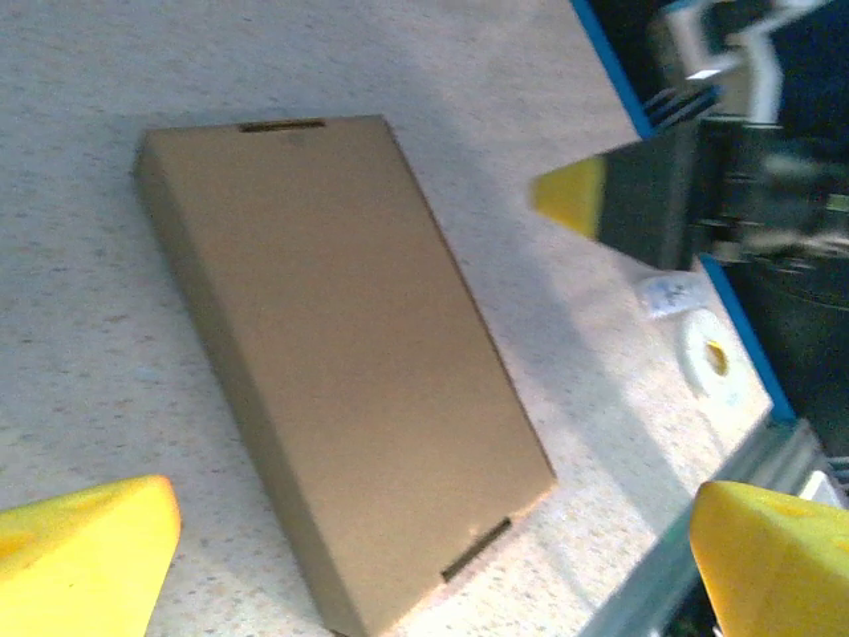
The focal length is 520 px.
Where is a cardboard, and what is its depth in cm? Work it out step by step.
Position in the image: (393, 443)
Endpoints: (251, 124), (451, 575)
Span in the image = √((451 - 251)² + (575 - 124)²) = 493 px
Real span ≈ 27.7 cm
Distance from the camera = focal length · real span / span in the image = 520 · 27.7 / 493 = 29.2 cm
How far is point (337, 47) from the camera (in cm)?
42.9
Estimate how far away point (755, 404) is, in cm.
62.5
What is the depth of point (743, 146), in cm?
20.3
